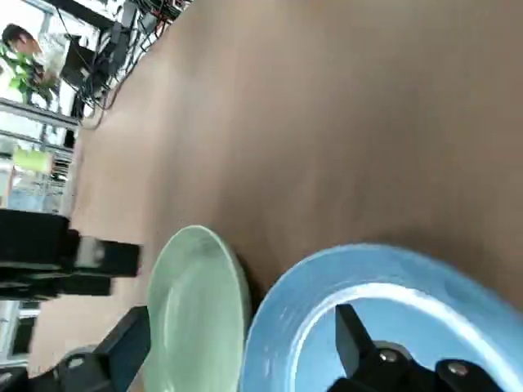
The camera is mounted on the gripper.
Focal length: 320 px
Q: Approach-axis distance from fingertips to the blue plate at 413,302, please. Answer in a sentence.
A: Depth-wise, along the approach, the blue plate at 413,302 lies in front of the fingers by 1.7 cm.
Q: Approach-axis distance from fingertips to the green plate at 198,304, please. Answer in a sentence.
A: Depth-wise, along the approach, the green plate at 198,304 lies in front of the fingers by 17.7 cm.
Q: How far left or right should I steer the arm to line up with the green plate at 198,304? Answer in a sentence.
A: To line the gripper up with the green plate at 198,304, it needs to move 6.1 cm left.
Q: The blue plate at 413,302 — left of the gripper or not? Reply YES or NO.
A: NO
